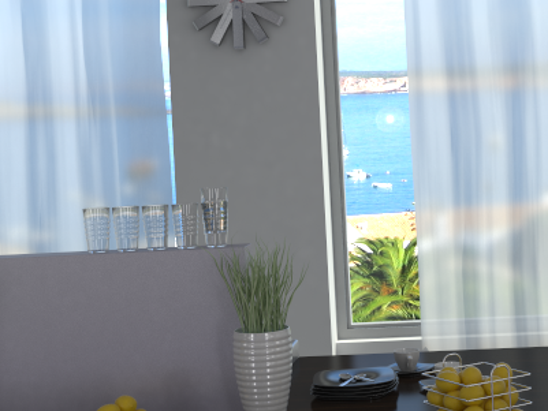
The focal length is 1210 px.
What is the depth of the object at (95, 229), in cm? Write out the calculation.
Endpoints: (96, 207), (99, 252)
Physical size: about 12.3 cm
Size in the image = sqrt((99 - 96)^2 + (252 - 207)^2) = 45 px
Depth = focal length * physical size / size in the image = 1210 * 12.3 / 45 = 330.7 cm
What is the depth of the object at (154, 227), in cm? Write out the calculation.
Endpoints: (154, 205), (156, 249)
Physical size: about 12.0 cm
Size in the image = sqrt((156 - 154)^2 + (249 - 205)^2) = 44 px
Depth = focal length * physical size / size in the image = 1210 * 12.0 / 44 = 330.0 cm
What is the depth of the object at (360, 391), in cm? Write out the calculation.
Endpoints: (311, 392), (397, 388)
Physical size: about 24.3 cm
Size in the image = sqrt((397 - 311)^2 + (392 - 388)^2) = 86 px
Depth = focal length * physical size / size in the image = 1210 * 24.3 / 86 = 341.9 cm
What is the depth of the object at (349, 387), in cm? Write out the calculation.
Endpoints: (311, 388), (396, 388)
Physical size: about 23.9 cm
Size in the image = 396 - 311 = 85 px
Depth = focal length * physical size / size in the image = 1210 * 23.9 / 85 = 340.2 cm
